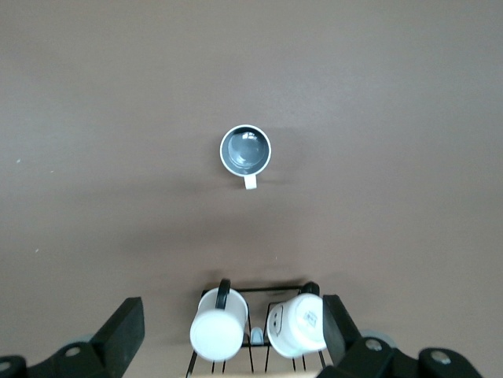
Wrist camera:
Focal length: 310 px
pre-approach gripper alignment for the cup @ (245,146) (mm; count right and up as positive) = (0, 94)
remaining stroke from the gripper tips to the cup @ (245,146) (mm) = 416
